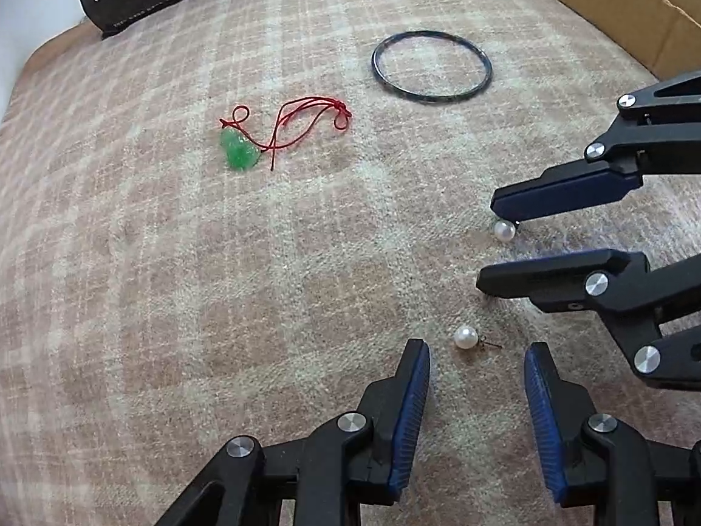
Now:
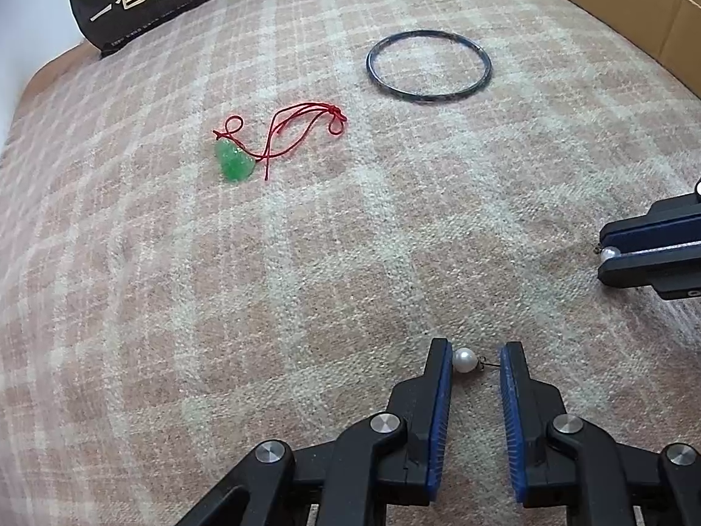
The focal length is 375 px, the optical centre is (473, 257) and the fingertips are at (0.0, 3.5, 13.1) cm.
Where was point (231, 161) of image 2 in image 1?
[237, 150]
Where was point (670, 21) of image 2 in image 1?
[666, 34]
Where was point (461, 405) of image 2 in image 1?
[456, 392]
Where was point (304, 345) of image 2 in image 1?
[307, 331]
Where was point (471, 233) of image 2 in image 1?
[467, 231]
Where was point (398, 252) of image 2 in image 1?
[399, 245]
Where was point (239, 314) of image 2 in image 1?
[243, 300]
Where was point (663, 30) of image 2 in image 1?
[658, 42]
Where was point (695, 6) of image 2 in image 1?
[690, 21]
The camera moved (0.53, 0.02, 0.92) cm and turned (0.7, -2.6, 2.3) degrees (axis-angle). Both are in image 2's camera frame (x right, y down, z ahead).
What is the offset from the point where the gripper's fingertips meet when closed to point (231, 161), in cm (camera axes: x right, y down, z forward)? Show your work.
Match in image 1: (237, 150)
Lens distortion: large, but it has little effect on this depth
Corrected for the turn = (237, 150) rotated by (-0.7, 2.6, -2.3) degrees = (257, 167)
Disparity in x = 257 - 231 = 26 px
Pixels from centre = 257 - 473 = -216 px
Depth = (focal length · move right - pixels from centre · move ahead) / disparity = (375 · 0.53 - (-216) · 0.92) / 26 = (198.75 - (-198.72)) / 26 = 397.47 / 26 = 15.3 cm
Right of the camera ≈ -12.0 cm
Down from the camera ≈ -4.7 cm
Offset = (right, down, depth) - fingertips = (-12.0, -4.7, 15.3) - (0.0, 3.5, 13.1) = (-12.0, -8.2, 2.2) cm
Between the fingers? no
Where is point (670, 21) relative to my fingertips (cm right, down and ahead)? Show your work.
Match in image 1: (666, 34)
Lens distortion: too large to triangulate
Depth by eye ≈ 19.0 cm
Right of the camera ≈ 13.3 cm
Down from the camera ≈ -15.9 cm
Offset = (right, down, depth) - fingertips = (13.3, -15.9, 19.0) - (0.0, 3.5, 13.1) = (13.3, -19.4, 5.9) cm
Between the fingers? no
